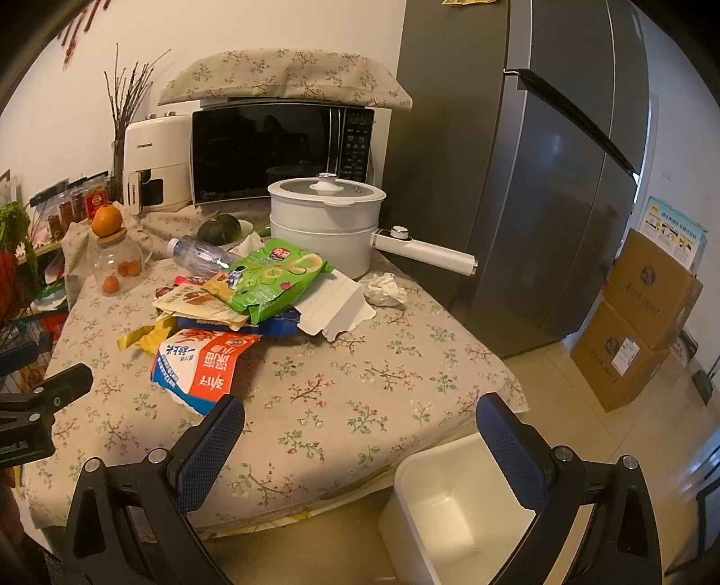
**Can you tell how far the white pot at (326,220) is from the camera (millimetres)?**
444

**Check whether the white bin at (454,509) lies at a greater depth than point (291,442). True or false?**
true

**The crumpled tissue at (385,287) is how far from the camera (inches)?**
19

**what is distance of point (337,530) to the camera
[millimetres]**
419

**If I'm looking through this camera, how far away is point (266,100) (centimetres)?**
46

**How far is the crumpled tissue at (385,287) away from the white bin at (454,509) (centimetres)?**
47

